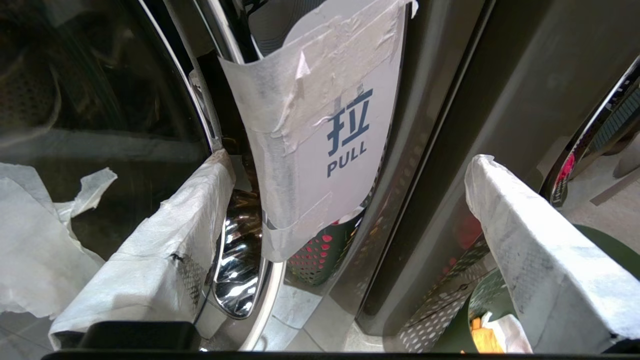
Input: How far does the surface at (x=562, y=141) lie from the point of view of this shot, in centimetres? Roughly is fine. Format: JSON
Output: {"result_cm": 26}
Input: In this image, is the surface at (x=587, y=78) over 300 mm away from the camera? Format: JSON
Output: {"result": false}
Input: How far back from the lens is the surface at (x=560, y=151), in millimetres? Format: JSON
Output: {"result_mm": 267}
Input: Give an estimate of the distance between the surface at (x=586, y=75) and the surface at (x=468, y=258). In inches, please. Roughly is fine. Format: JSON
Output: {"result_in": 10}
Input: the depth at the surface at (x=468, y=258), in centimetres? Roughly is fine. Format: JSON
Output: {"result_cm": 39}
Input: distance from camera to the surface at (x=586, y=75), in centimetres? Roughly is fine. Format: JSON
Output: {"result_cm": 20}
